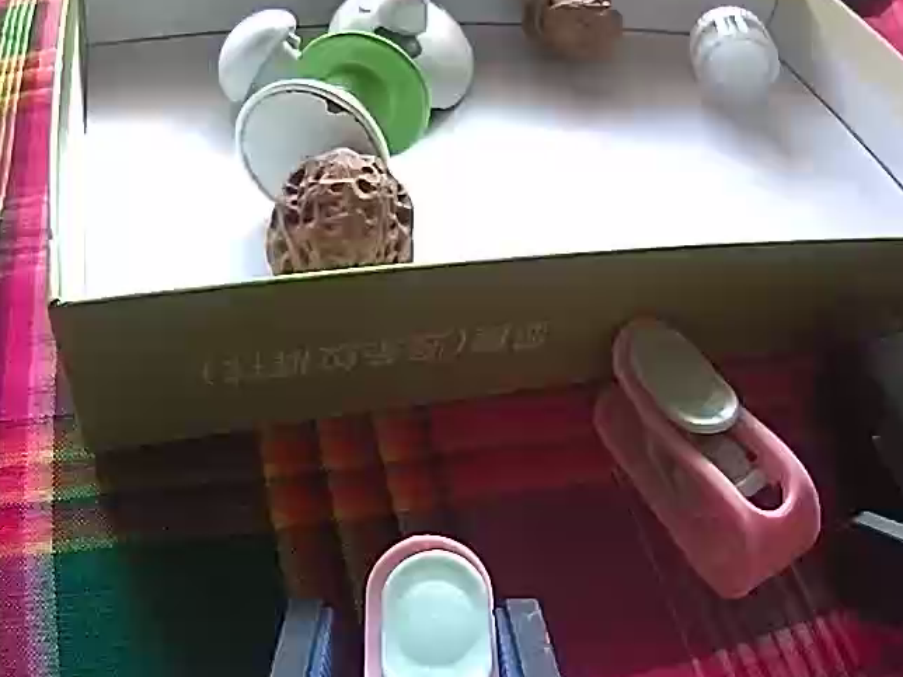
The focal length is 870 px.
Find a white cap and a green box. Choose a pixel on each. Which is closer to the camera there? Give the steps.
White cap: pixel (436, 609), depth ≈ 10.9 cm
Green box: pixel (585, 198), depth ≈ 20.2 cm
Compare the depths: 10.9 < 20.2
Answer: white cap
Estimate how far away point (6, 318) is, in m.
0.158
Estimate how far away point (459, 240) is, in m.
0.186
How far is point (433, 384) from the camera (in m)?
0.149
